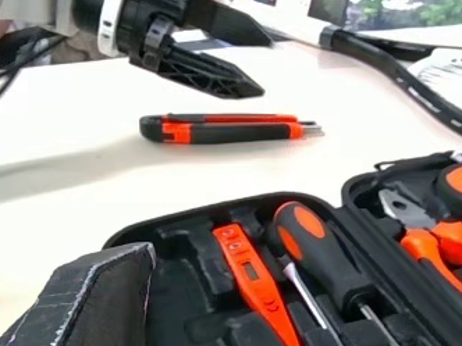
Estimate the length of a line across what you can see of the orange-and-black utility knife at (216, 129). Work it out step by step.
True size ≈ 15.2 cm
Opposite edges: (139, 129), (320, 129)
Apparent size = 320 - 139 = 181 px
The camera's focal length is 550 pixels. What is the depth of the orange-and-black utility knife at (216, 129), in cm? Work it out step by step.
Depth = focal length * true size / apparent size = 550 * 15.2 / 181 = 46.2 cm
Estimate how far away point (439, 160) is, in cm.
37.7
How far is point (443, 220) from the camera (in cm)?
33.9
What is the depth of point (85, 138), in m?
0.452
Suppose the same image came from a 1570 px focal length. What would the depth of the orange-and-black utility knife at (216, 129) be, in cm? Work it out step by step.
Depth = focal length * true size / apparent size = 1570 * 15.2 / 181 = 131.8 cm
